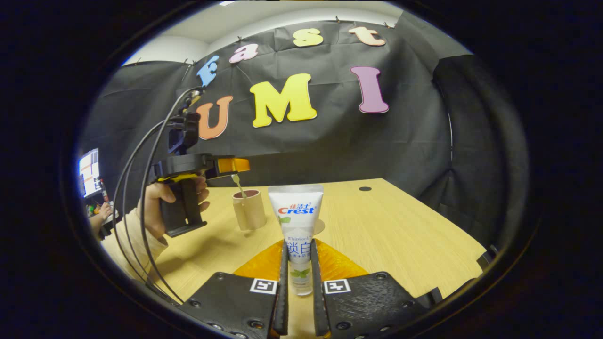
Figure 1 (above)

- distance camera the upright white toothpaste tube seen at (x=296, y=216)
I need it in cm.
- ~12.1 cm.
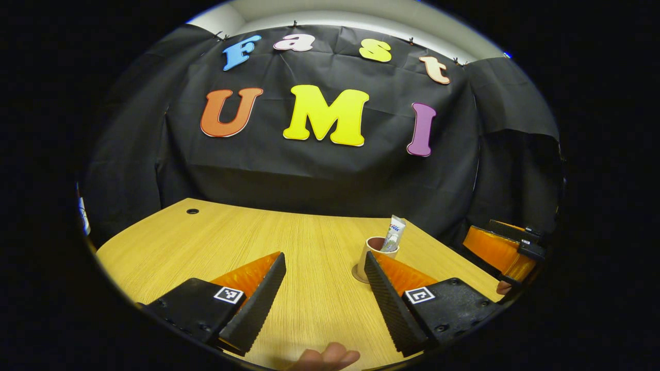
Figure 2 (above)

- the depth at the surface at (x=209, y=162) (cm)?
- ~55.8 cm.
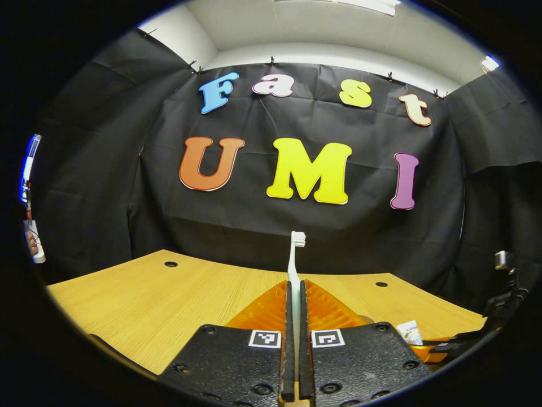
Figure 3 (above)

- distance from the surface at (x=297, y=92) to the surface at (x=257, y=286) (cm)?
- ~102.6 cm.
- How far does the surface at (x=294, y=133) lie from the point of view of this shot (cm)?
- ~75.6 cm.
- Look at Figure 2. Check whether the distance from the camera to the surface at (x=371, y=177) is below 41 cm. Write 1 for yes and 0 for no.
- 0
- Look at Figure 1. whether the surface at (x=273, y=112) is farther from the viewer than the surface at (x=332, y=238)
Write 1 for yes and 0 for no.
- 1
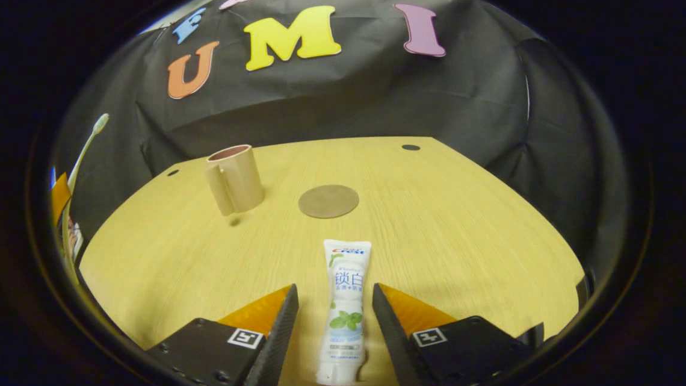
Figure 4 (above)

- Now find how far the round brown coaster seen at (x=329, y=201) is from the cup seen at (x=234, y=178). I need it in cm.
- ~14.3 cm.
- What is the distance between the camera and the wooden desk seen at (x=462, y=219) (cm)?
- ~22.0 cm.
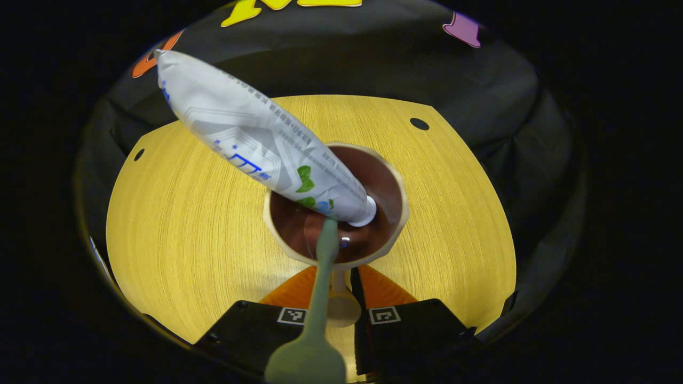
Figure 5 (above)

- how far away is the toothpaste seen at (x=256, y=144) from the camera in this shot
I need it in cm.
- ~5.8 cm.
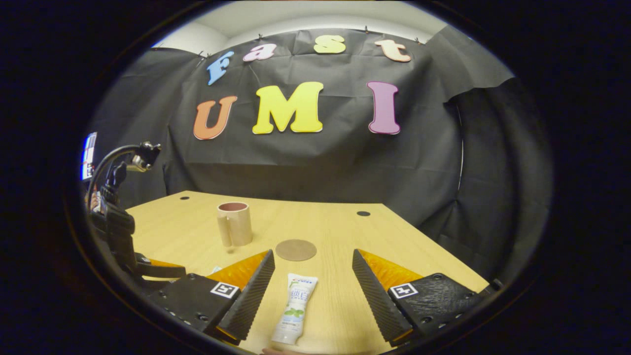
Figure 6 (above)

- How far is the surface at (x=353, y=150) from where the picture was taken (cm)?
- ~65.4 cm.
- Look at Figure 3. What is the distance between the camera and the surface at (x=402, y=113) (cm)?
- ~70.5 cm.
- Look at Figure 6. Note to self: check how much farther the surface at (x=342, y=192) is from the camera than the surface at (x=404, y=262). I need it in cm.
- ~45.4 cm.
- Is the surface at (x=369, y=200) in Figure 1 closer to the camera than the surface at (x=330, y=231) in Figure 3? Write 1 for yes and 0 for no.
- 1
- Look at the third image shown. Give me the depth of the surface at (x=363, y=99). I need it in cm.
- ~74.5 cm.
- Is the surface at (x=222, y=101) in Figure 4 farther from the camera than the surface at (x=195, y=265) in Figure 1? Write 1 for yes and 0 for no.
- 1
